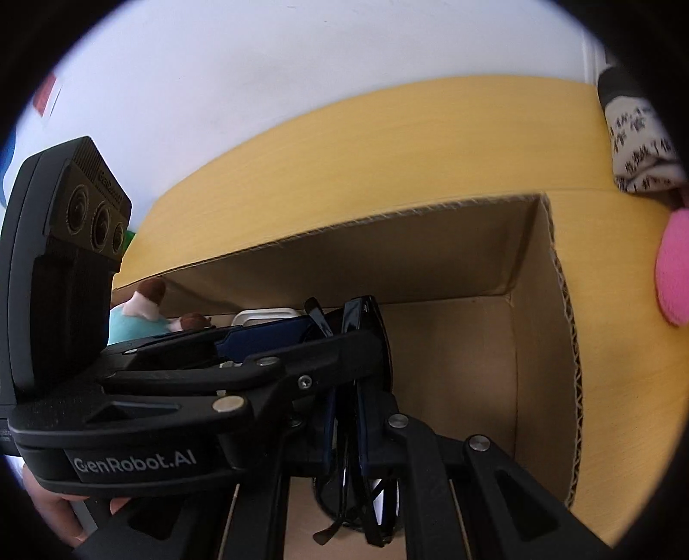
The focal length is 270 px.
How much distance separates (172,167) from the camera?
2.071ft

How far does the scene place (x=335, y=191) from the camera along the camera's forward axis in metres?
0.269

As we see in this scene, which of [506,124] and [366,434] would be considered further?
[506,124]

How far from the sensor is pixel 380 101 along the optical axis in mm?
368

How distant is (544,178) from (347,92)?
0.497 m

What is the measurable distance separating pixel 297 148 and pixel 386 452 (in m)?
0.424

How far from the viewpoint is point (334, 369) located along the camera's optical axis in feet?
0.307

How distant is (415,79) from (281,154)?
0.329m

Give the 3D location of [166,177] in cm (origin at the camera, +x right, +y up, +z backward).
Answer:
(-59.2, 39.8, -66.2)

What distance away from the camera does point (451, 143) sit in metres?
0.242

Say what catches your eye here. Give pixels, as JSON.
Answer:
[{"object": "cardboard box", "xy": [473, 267]}]

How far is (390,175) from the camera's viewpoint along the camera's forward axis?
249 millimetres

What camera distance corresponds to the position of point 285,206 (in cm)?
29.5

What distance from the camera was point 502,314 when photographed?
0.474ft

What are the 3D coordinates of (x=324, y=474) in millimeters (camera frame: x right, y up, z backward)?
(-6, -54, -68)

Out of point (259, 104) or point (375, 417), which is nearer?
point (375, 417)

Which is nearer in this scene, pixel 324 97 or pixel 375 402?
pixel 375 402

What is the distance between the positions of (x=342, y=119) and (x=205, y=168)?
0.417m
